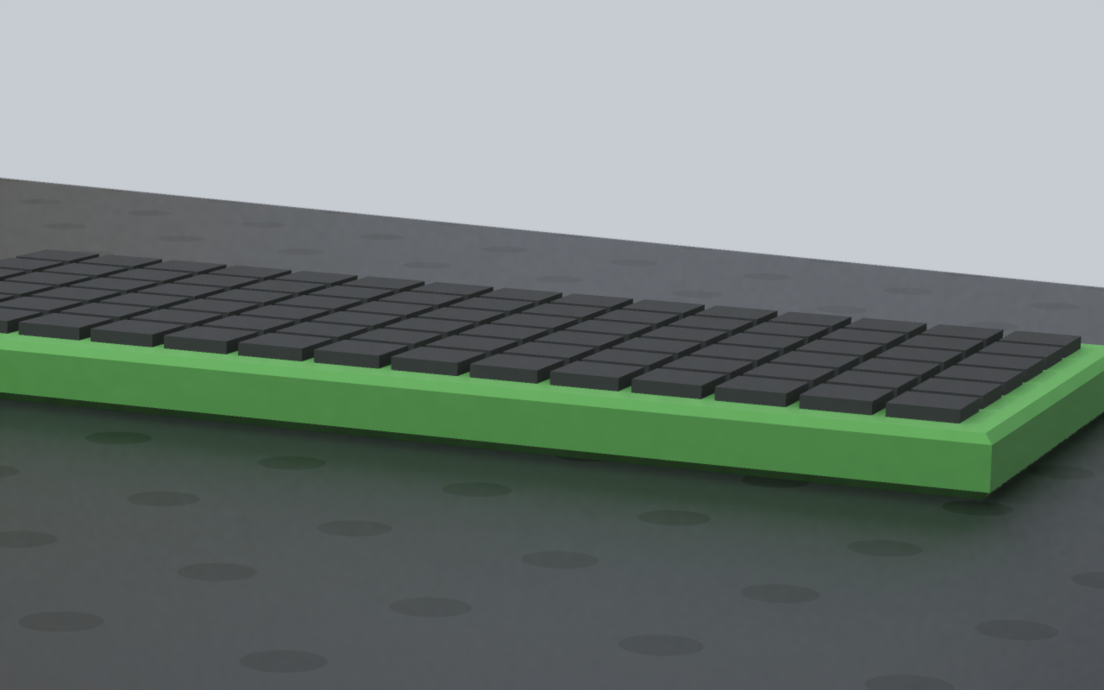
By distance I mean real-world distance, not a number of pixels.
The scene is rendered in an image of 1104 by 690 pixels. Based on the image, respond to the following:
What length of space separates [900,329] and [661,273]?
0.693ft

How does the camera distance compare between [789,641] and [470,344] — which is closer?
[789,641]

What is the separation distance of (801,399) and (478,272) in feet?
0.985

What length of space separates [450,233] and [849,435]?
15.95 inches

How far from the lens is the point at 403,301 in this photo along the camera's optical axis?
83.4 centimetres

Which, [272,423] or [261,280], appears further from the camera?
[261,280]

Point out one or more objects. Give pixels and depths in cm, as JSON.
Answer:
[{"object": "keyboard", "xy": [546, 371], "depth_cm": 74.5}]

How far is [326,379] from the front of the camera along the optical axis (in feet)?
2.458

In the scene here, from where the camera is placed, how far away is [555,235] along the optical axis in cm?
109.6

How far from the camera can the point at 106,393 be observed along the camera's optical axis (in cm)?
77.0

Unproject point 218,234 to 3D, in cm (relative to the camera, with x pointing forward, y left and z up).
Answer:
(107.9, 10.6, 3.5)

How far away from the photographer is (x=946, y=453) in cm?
69.8

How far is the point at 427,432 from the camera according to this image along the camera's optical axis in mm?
742

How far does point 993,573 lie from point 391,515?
120mm

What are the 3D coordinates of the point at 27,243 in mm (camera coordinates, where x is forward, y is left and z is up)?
(1045, 162, 31)

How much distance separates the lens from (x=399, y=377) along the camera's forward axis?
2.442 ft

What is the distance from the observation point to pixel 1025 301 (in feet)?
3.211
